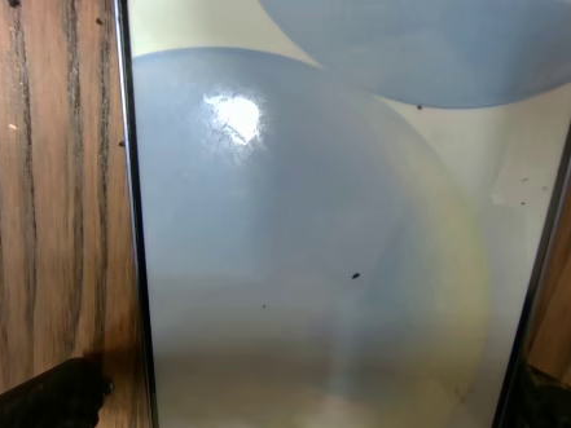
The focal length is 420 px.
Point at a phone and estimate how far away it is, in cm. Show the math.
Location: (351, 128)
Edge pixels: (135, 232), (552, 232)
Size in the image = 552 - 135 = 417 px
Actual size ≈ 8.4 cm
Depth = focal length * actual size / size in the image = 420 * 8.4 / 417 = 8.5 cm
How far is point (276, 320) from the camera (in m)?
0.089
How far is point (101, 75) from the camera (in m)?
0.076
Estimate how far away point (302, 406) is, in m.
0.096
